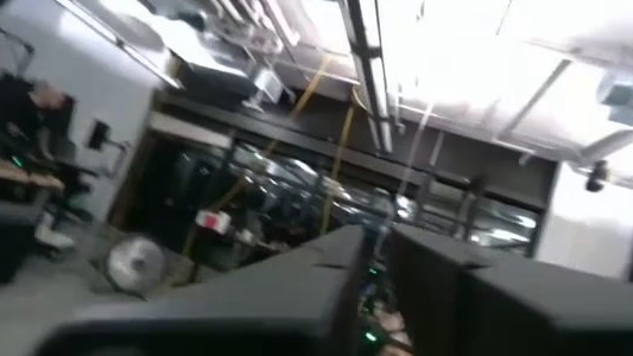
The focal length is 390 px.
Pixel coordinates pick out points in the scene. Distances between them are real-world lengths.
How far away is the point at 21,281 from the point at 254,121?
3442 mm

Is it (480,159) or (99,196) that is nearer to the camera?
(480,159)

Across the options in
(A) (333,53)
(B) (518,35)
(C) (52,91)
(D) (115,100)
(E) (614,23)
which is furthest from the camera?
(D) (115,100)

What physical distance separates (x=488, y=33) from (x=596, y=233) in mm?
2721

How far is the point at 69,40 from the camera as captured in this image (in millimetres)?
5473

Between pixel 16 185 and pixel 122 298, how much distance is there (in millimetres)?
1285

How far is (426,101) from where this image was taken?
14.799ft

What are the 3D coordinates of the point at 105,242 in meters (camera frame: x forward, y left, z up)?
(5.171, 2.746, -0.844)

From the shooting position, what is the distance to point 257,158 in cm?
575.9

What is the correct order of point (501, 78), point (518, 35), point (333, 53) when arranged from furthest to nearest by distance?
1. point (333, 53)
2. point (501, 78)
3. point (518, 35)

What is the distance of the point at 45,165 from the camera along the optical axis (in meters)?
3.690

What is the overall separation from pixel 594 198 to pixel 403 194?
224.9cm

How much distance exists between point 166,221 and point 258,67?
2.828 m

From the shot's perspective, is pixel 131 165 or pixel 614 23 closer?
pixel 614 23

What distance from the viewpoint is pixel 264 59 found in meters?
4.871

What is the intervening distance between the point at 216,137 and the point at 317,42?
96.75 inches

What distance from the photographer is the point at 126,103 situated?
20.455ft

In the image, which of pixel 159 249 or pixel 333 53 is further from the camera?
pixel 333 53

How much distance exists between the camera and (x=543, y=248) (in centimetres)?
444.6

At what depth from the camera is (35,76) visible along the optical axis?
5294mm

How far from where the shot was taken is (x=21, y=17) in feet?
16.578

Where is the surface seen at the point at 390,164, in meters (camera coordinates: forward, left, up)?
(5.274, -1.023, 0.189)

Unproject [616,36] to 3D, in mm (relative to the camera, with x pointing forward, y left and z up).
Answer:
(2631, -2183, 1032)
